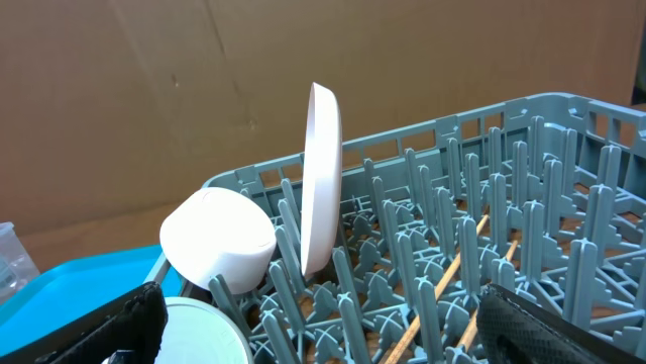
Robot self-check: advance 10 centimetres in gripper direction; still short of the plate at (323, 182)? Yes or no?

Yes

With a tolerance of 2 centimetres, is the gripper pointed at the plate? Yes or no?

No

